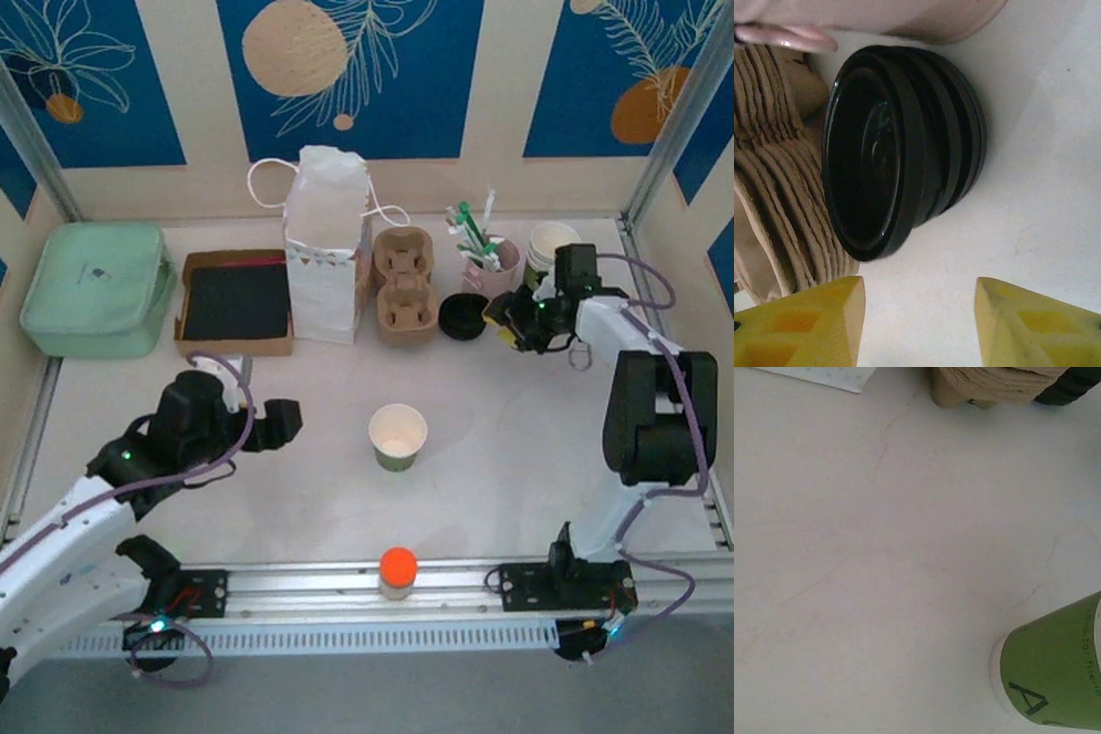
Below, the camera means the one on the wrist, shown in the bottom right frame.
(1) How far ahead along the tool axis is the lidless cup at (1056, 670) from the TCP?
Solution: 0.120 m
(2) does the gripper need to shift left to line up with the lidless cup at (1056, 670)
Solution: no
